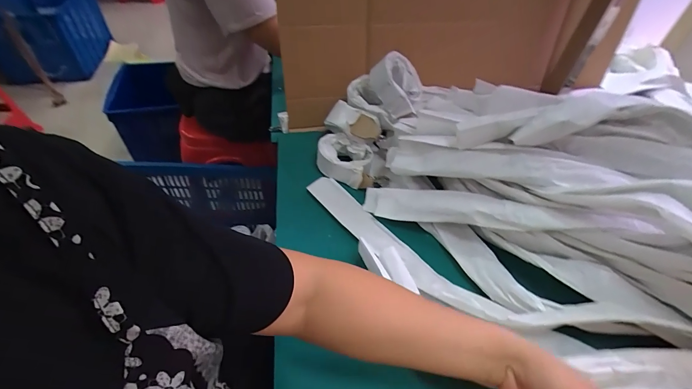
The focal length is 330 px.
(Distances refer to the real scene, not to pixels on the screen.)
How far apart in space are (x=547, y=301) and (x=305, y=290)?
0.32 m

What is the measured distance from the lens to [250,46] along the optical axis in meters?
0.87

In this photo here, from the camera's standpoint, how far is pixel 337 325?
0.31 meters

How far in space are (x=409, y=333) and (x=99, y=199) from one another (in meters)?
0.26

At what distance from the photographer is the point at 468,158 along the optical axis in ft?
1.60

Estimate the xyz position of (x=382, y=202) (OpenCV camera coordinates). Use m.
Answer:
(0.061, 0.013, 0.541)

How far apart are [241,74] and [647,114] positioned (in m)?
0.94

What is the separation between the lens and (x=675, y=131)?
0.46 metres

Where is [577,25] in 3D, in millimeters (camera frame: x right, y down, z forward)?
(458, -332, 646)

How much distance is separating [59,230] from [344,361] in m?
0.33

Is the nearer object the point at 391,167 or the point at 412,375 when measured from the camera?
the point at 412,375

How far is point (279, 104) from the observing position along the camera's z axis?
0.84m

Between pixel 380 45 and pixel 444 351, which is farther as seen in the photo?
pixel 380 45

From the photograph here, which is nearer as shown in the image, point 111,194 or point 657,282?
point 111,194

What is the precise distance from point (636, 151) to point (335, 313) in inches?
18.89

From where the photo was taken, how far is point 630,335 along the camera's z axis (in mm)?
410

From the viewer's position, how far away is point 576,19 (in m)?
0.65

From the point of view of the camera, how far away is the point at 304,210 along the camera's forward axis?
1.883 ft

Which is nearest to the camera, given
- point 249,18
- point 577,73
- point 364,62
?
point 577,73

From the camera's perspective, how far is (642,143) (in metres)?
0.45

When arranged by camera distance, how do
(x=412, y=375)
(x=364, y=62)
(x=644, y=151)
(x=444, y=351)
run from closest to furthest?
(x=444, y=351) → (x=412, y=375) → (x=644, y=151) → (x=364, y=62)

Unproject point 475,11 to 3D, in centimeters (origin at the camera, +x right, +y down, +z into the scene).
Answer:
(29.9, -42.4, 76.0)

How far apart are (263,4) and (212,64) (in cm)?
29.3
